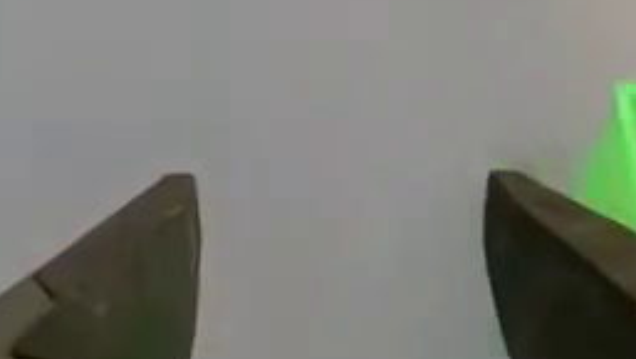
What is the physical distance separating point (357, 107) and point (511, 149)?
0.07 m

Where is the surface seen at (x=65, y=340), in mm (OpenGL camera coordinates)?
(-20, -13, -65)

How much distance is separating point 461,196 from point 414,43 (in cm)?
7.8

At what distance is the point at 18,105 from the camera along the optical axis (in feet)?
0.86

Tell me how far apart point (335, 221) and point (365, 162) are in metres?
0.03

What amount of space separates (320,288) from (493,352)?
6.2 cm

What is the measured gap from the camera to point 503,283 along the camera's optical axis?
10.3 centimetres

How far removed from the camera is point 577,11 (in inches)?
16.20

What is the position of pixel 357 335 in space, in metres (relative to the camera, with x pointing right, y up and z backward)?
(0.012, -0.049, -0.263)

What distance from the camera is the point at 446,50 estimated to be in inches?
14.06

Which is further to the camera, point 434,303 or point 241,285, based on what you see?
point 434,303

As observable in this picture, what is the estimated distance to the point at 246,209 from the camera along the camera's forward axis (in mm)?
274

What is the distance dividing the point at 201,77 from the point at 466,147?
110 millimetres

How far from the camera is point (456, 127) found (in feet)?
1.09

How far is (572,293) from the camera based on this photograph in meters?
0.09

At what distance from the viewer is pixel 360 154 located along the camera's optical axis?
30.5 cm

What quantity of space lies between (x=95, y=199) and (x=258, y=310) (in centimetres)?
6.2

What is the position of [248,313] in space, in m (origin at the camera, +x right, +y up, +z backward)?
(-0.022, -0.040, -0.254)

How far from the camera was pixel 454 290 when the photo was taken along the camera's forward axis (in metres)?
0.29
